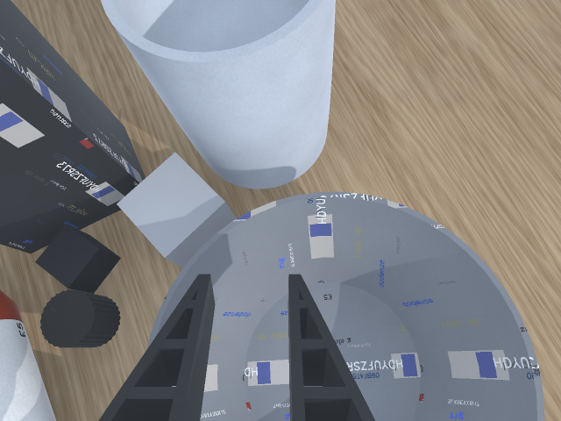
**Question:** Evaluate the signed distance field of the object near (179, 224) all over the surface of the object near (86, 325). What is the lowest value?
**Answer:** 3.6 centimetres

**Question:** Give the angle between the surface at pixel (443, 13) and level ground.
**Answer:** 0°

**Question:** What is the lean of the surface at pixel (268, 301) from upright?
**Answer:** 38°

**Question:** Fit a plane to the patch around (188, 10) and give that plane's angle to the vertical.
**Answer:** 0°

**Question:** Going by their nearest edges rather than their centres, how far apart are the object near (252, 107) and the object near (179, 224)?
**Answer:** 0.9 centimetres

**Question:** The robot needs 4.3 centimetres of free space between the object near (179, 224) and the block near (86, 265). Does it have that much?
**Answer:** Nope

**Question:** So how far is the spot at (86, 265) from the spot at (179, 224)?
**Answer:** 5.1 centimetres

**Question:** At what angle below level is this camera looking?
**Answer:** 71°

